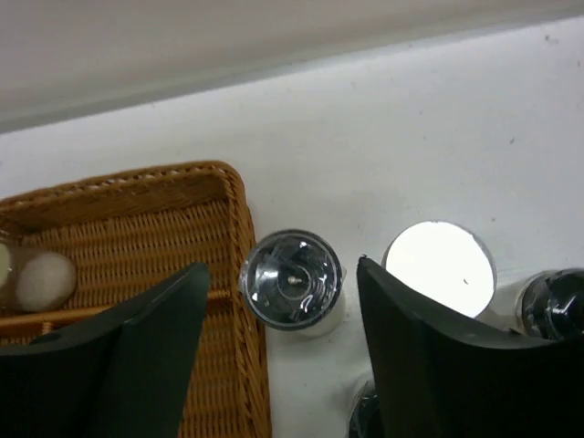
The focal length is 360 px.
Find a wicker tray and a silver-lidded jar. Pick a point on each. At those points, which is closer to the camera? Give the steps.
Wicker tray: at (129, 227), depth ≈ 38.8 cm
Silver-lidded jar: at (290, 277), depth ≈ 22.0 cm
Comparison: 22.0 < 38.8
Closer: silver-lidded jar
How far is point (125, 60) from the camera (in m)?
0.419
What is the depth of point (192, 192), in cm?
36.6
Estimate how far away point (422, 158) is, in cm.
37.3
